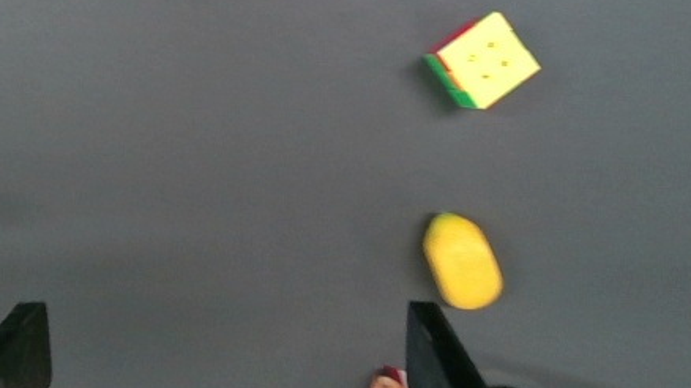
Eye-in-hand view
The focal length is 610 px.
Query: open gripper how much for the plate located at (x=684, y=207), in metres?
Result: can't see any plate
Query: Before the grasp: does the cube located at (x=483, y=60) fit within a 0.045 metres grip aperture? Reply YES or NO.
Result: NO
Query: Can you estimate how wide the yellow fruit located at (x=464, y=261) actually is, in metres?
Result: 0.049
